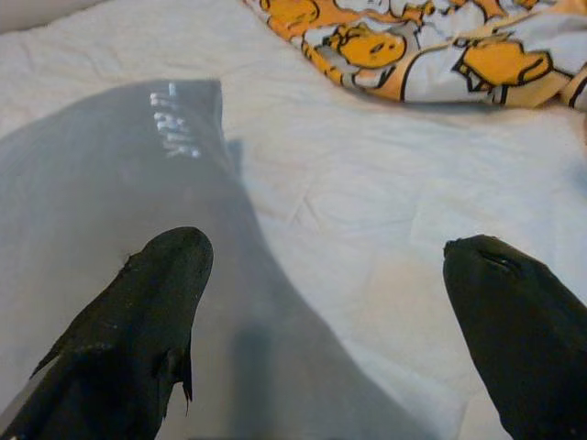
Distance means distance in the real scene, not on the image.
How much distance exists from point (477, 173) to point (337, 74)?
25.2cm

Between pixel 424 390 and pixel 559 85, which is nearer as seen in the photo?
pixel 424 390

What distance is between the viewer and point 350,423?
166 millimetres

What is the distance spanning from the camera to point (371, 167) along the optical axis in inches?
16.67

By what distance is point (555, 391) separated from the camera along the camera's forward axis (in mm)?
63

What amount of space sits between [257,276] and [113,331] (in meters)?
0.135

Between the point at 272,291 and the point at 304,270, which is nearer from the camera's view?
the point at 272,291

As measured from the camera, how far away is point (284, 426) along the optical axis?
155 mm

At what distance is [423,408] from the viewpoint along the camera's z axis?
0.274 meters

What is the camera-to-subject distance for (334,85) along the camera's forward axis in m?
0.541

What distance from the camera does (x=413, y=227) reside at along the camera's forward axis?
0.362 m

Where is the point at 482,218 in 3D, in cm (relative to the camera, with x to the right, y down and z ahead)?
(17.6, -0.6, 35.8)

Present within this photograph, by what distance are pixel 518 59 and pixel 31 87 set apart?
743mm

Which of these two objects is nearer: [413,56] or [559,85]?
[559,85]

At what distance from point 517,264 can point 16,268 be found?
22.3cm

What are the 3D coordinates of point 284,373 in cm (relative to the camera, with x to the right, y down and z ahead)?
(-0.5, 6.5, 16.7)

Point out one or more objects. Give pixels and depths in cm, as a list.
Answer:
- grey pillow (102, 184): 22.6 cm

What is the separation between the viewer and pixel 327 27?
63.0 cm
